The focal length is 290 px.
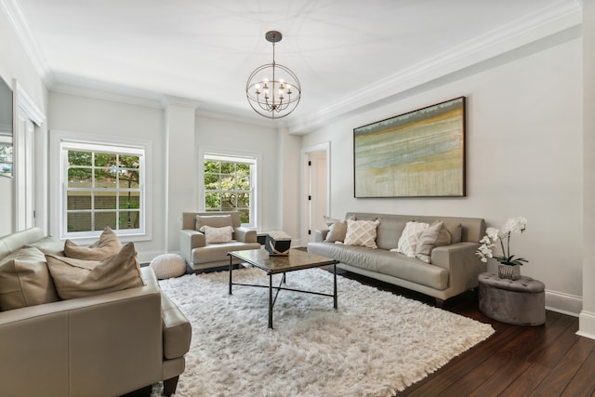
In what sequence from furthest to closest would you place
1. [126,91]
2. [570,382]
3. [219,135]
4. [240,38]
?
[219,135] → [126,91] → [240,38] → [570,382]

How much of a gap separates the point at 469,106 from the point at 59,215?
19.0 feet

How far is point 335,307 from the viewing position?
9.00 feet

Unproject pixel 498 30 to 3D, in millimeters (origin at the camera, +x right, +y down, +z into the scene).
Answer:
(1992, -1666, 2832)

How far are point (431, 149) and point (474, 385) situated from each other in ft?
9.26

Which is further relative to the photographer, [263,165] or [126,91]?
[263,165]

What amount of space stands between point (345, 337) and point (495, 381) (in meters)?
0.95

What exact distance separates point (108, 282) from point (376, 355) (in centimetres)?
171

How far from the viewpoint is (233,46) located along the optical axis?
3164mm

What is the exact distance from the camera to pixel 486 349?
2.08m

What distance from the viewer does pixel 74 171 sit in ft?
14.6

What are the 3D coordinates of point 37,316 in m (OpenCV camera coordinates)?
(-1.11, 0.50, 1.22)

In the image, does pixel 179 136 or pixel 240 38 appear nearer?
pixel 240 38

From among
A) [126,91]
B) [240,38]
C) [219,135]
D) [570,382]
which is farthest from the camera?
[219,135]

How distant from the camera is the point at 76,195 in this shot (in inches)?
175

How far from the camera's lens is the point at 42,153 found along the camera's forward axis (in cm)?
385

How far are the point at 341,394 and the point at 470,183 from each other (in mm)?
2903

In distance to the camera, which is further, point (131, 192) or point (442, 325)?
point (131, 192)

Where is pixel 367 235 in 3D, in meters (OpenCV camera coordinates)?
(1.00, 0.53, 4.07)

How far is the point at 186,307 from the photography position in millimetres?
2789

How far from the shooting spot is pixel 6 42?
250 centimetres

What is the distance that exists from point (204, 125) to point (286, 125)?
1731mm

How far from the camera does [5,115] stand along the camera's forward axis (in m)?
2.40
